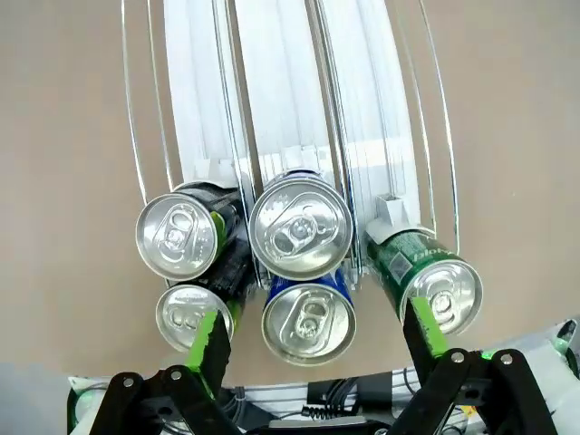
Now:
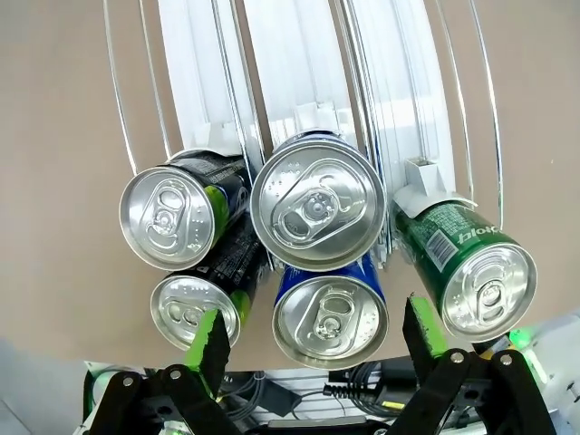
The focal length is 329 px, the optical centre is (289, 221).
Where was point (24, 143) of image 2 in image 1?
[30, 162]
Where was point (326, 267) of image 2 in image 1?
[306, 277]
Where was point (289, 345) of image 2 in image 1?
[274, 344]
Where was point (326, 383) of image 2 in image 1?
[304, 405]
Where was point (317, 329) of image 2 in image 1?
[298, 329]
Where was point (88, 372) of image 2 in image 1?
[71, 389]
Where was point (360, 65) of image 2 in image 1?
[339, 113]
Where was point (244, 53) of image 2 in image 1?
[240, 99]
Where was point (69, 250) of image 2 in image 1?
[67, 267]
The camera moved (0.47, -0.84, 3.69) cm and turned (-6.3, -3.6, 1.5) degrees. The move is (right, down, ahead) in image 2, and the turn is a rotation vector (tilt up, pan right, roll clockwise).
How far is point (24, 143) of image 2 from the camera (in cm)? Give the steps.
In image 1: (30, 162)
Lens distortion: too large to triangulate
Estimated depth ≈ 27.7 cm
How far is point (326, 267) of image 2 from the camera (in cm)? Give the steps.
In image 1: (306, 277)
Lens distortion: small
Without the rotation = (306, 277) rotated by (6.3, 3.6, -1.5) degrees = (327, 240)
Shift in y = 240 - 267 = -27 px
Pixels from centre = 240 - 221 = 19 px
Depth = (focal length * move down - pixels from centre * move ahead) / shift = (329 * (-0.84) - 19 * 3.69) / (-27) = (-276.36 - 70.11) / (-27) = -346.47 / (-27) = 12.8 cm
